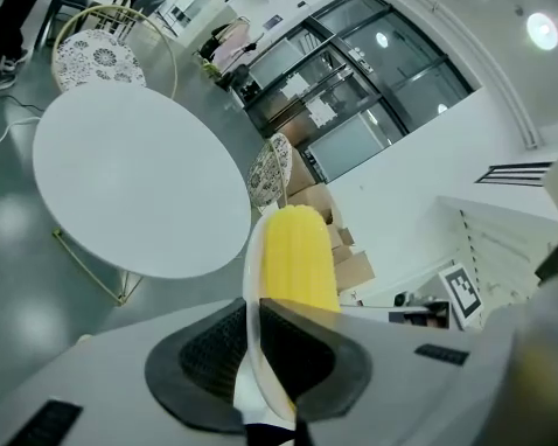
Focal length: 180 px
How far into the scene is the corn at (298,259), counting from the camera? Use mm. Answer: Depth: 121 mm.
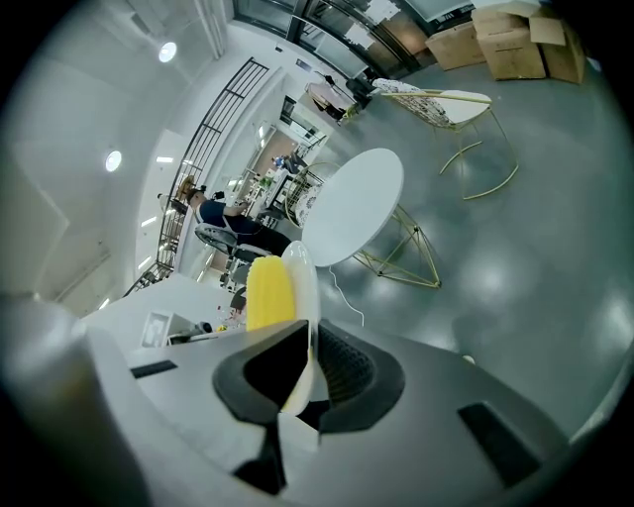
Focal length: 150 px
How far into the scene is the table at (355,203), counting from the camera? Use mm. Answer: Depth: 458 mm.
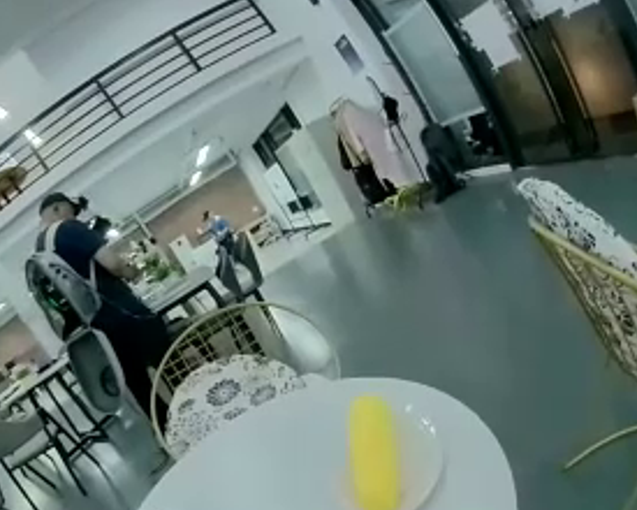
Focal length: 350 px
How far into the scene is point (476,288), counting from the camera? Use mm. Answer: Depth: 2256 mm.
